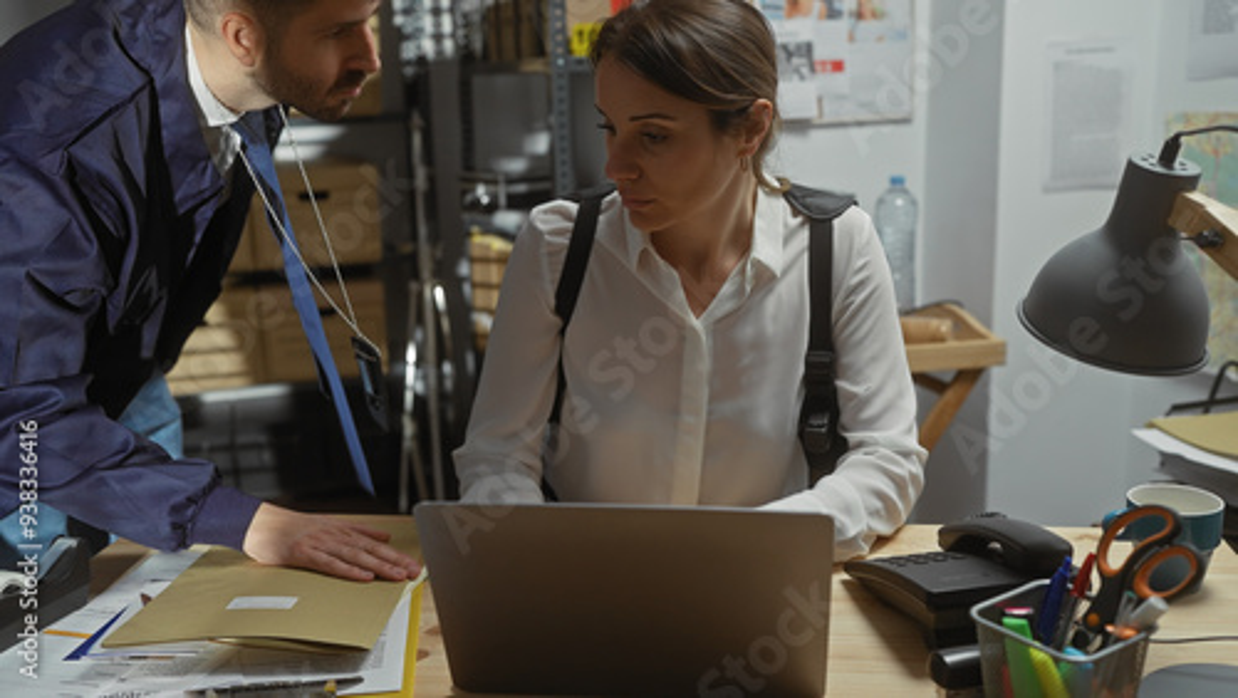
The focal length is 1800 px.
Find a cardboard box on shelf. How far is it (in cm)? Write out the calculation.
Position in the image: (337, 214)
Endpoints: (251, 241), (377, 196)
Size in pixels = sqrt((377 - 251)^2 + (241 - 196)^2) = 134 px
Real size: about 24.2 cm
Depth = focal length * real size / size in pixels = 1800 * 24.2 / 134 = 325.1 cm
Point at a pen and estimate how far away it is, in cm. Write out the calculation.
Position in the image: (1053, 602)
Endpoints: (1043, 642), (1068, 555)
Size in pixels = sqrt((1068 - 1043)^2 + (642 - 555)^2) = 91 px
Real size: about 6.6 cm
Depth = focal length * real size / size in pixels = 1800 * 6.6 / 91 = 130.5 cm
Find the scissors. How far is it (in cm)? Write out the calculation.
Position in the image: (1140, 563)
Endpoints: (1083, 624), (1179, 523)
Size in pixels = sqrt((1179 - 1083)^2 + (624 - 523)^2) = 139 px
Real size: about 10.0 cm
Depth = focal length * real size / size in pixels = 1800 * 10.0 / 139 = 129.5 cm
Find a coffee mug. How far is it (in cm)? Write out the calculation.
Position in the image: (1192, 525)
Endpoints: (1142, 486), (1207, 568)
Size in pixels = sqrt((1207 - 1142)^2 + (568 - 486)^2) = 105 px
Real size: about 8.8 cm
Depth = focal length * real size / size in pixels = 1800 * 8.8 / 105 = 150.9 cm
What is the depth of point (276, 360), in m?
3.310
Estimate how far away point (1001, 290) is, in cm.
281.6
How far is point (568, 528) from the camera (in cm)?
134.2
